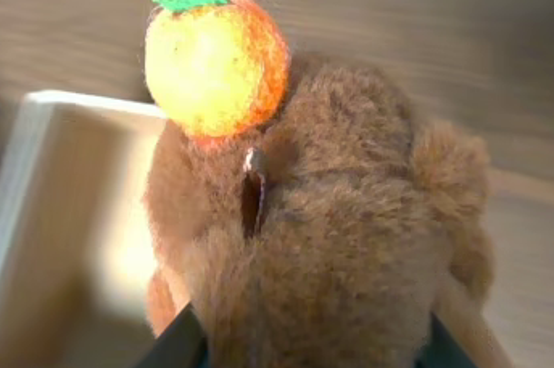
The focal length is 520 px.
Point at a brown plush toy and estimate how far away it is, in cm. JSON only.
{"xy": [316, 204], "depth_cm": 7.6}
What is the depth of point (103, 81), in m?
0.435
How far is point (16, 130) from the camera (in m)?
0.439
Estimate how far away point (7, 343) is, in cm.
32.0
